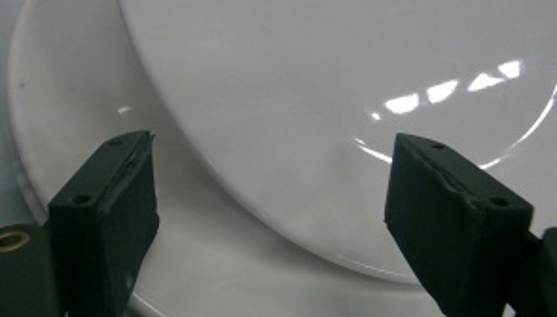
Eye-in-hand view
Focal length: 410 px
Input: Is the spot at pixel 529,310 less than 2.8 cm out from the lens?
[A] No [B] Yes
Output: A
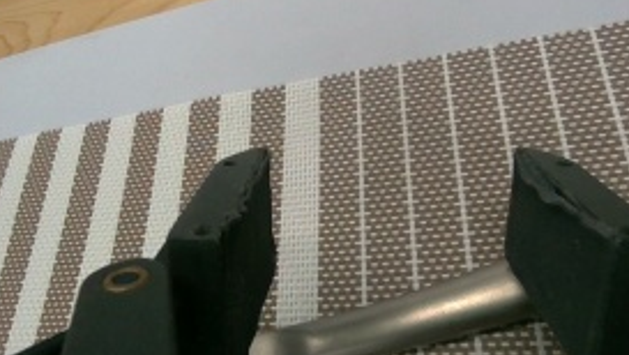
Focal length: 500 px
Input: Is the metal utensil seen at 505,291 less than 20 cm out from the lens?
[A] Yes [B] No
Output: A
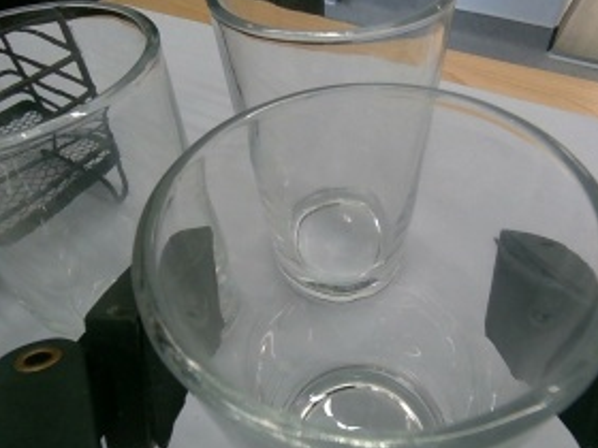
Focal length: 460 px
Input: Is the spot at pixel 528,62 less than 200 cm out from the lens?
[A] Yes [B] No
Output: A
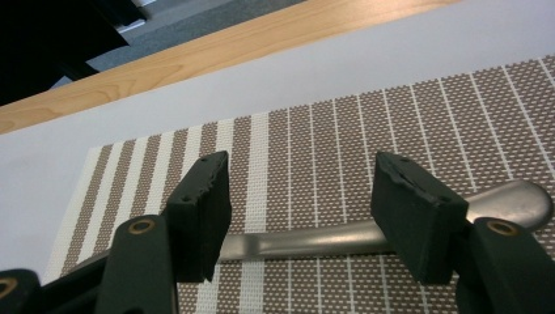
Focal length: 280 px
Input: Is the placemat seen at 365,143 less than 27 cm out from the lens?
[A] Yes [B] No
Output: A
